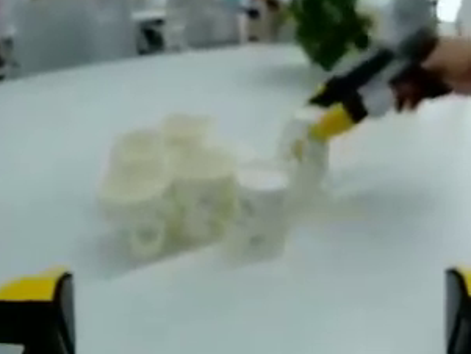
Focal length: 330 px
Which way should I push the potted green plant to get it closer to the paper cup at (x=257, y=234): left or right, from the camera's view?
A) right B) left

B

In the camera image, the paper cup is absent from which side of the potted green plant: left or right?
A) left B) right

B

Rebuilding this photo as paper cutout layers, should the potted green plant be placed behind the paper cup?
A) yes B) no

A

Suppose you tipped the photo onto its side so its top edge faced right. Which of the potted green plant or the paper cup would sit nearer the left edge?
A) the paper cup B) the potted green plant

A

